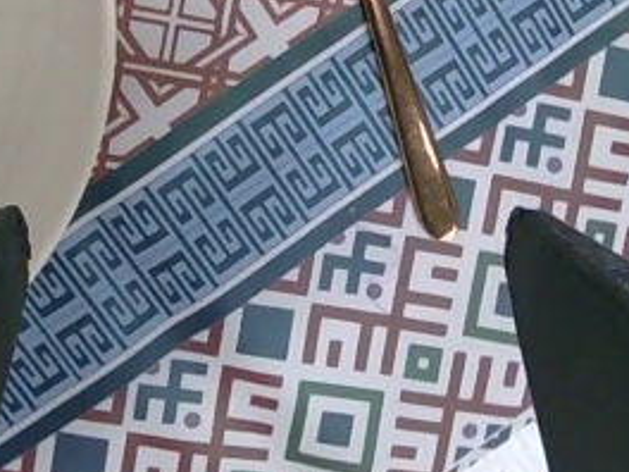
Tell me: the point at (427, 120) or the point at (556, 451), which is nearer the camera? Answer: The point at (556, 451).
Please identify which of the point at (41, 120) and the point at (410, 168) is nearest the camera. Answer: The point at (41, 120).
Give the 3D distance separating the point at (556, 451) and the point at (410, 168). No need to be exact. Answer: 14 cm.
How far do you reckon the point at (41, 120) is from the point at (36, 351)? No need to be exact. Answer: 7 cm.
